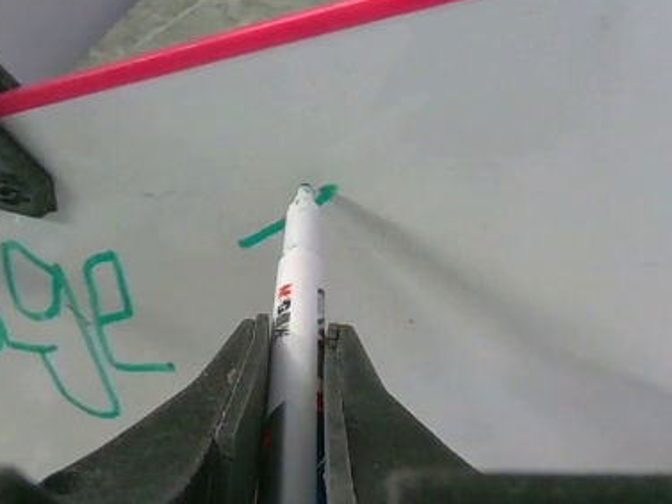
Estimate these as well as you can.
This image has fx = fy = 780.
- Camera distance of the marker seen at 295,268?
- ~0.153 metres
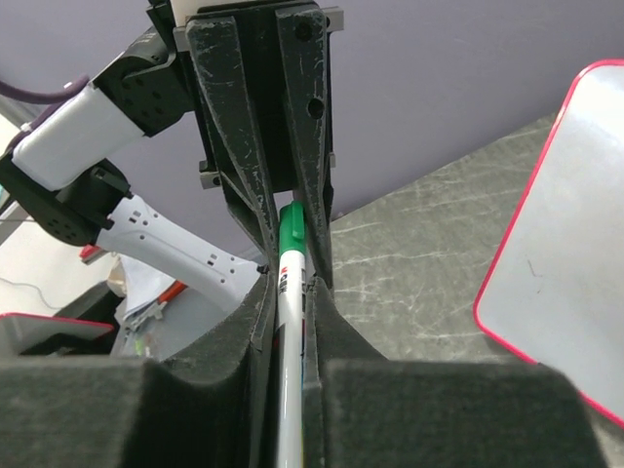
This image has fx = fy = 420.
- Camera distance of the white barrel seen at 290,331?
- ~0.119 metres
